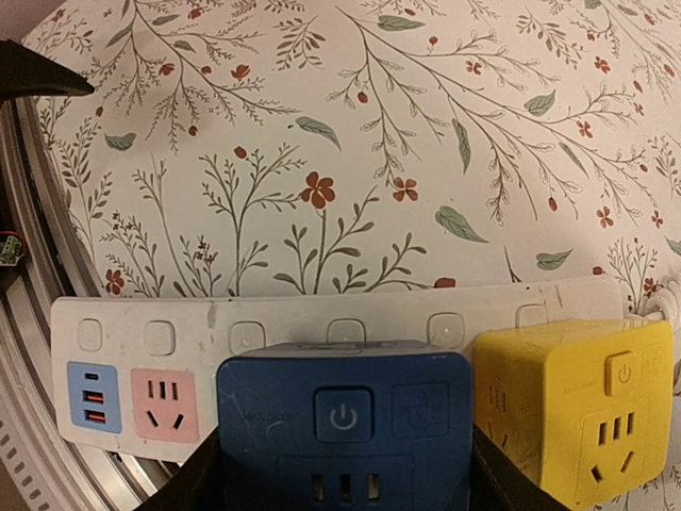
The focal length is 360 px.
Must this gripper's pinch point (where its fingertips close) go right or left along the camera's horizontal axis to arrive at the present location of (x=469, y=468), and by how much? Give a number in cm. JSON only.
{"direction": "right", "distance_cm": 2.9}

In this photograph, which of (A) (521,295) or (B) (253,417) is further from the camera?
(A) (521,295)

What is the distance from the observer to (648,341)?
0.283 ft

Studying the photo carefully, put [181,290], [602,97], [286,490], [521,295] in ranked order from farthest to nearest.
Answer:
[602,97]
[181,290]
[521,295]
[286,490]

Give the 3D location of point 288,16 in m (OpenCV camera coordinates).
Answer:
(-0.037, -0.165, 0.214)

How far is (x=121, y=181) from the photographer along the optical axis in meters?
0.192

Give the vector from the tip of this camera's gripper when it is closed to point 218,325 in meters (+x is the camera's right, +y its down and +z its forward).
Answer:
(-0.054, -0.022, 0.054)

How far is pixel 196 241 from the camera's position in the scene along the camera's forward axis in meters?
0.185

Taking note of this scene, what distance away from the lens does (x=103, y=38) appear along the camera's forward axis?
21.7 cm

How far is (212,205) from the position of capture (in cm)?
18.9

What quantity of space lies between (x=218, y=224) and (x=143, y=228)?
48 mm

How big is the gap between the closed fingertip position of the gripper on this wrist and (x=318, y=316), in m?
0.062

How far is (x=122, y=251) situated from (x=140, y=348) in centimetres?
6.9

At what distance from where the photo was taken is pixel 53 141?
20.0 cm

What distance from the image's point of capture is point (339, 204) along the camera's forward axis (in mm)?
188

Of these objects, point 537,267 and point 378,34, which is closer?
point 537,267

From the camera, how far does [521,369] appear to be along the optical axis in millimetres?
99

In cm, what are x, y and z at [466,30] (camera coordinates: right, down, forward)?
(8.7, -15.7, 21.2)

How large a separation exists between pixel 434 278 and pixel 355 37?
161mm

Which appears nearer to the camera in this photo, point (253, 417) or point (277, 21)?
point (253, 417)

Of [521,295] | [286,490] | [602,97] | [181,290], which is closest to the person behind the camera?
[286,490]

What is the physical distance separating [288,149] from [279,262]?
63mm

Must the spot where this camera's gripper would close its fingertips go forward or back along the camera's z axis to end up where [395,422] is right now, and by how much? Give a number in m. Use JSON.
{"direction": "back", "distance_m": 0.021}

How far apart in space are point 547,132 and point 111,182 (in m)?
0.277

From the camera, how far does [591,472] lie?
8.0cm

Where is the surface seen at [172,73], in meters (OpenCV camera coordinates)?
(-0.114, -0.121, 0.206)

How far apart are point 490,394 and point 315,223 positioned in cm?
11.7
